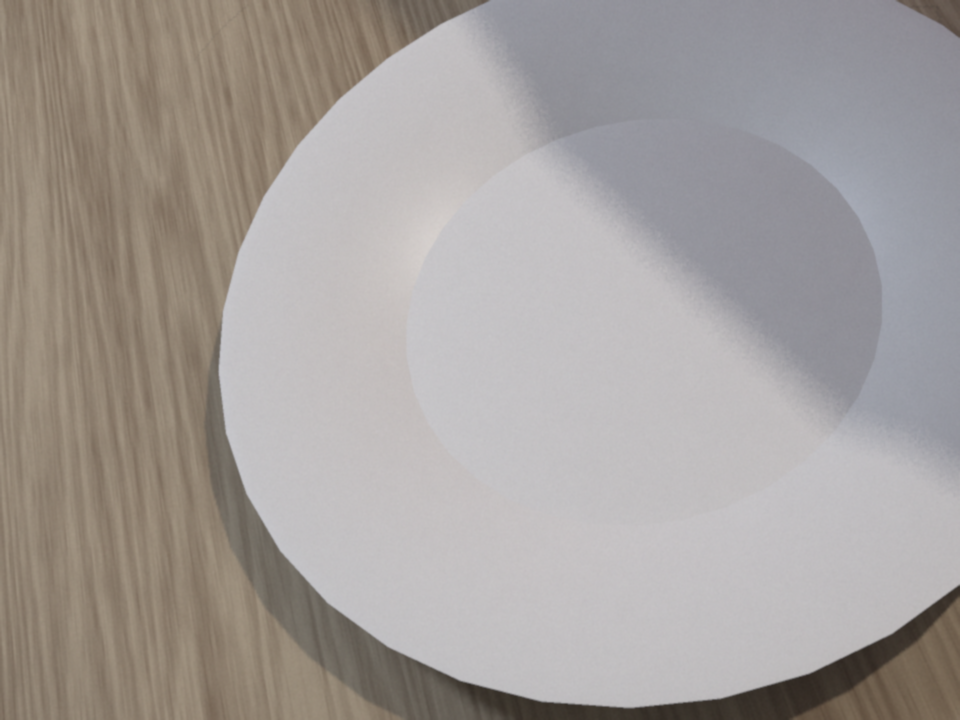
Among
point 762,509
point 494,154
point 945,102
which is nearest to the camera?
point 762,509

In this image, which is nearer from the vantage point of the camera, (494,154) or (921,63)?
(921,63)

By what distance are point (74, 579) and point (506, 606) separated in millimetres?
100

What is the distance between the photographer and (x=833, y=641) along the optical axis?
0.754 ft

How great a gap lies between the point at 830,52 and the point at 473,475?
123mm

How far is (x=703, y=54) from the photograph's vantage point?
12.14 inches

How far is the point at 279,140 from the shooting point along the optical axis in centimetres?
34.0

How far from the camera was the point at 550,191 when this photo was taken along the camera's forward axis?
307 millimetres

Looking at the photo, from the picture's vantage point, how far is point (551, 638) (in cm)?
24.4

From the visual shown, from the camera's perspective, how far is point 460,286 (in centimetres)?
29.9

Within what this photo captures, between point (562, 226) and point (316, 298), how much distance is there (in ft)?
0.187

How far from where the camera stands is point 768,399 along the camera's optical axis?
268 millimetres

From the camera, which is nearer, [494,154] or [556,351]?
[556,351]

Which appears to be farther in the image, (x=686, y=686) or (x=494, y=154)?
(x=494, y=154)

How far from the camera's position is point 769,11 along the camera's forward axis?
30.6 cm

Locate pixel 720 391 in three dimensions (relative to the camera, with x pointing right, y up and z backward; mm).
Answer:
(48, -6, -272)

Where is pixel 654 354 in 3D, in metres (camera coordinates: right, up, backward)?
(0.036, 0.001, -0.279)

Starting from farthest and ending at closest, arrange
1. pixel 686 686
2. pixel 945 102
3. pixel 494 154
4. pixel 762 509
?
pixel 494 154, pixel 945 102, pixel 762 509, pixel 686 686

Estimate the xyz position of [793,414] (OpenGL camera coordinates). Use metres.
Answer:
(0.062, -0.011, -0.265)

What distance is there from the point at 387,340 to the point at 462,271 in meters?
0.023

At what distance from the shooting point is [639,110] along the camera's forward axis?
311 mm

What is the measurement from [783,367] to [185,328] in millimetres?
138

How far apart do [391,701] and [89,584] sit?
7.4 centimetres
